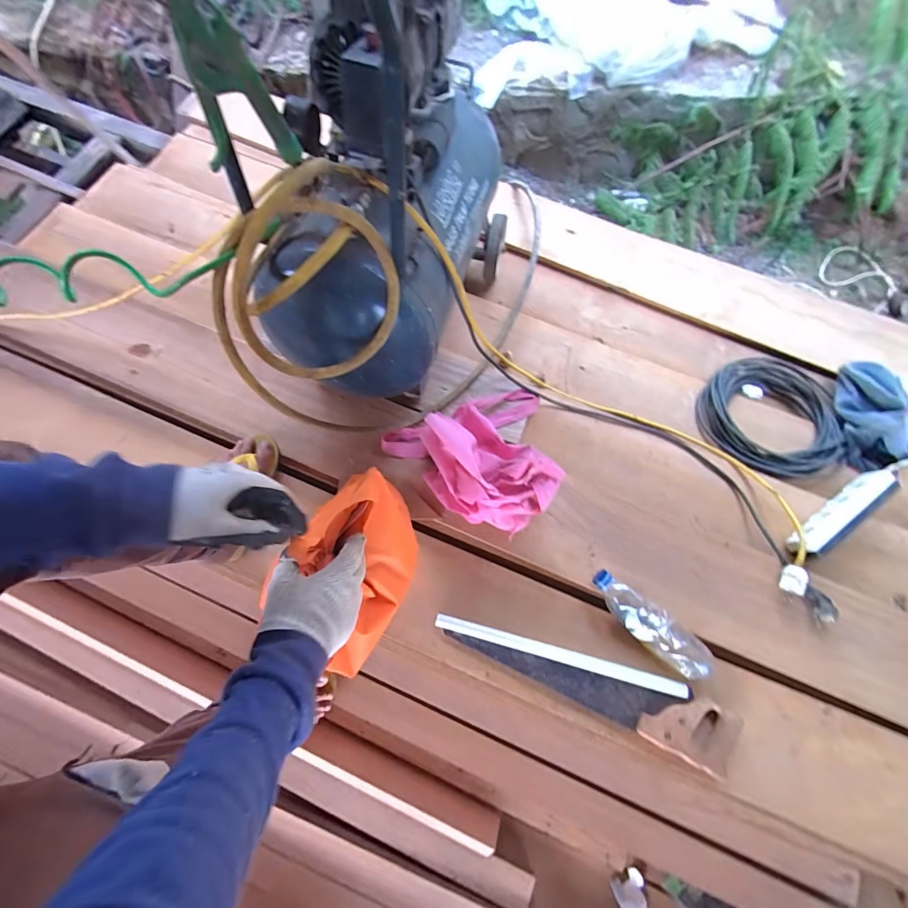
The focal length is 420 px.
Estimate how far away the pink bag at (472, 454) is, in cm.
76.4
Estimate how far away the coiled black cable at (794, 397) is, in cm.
93.6
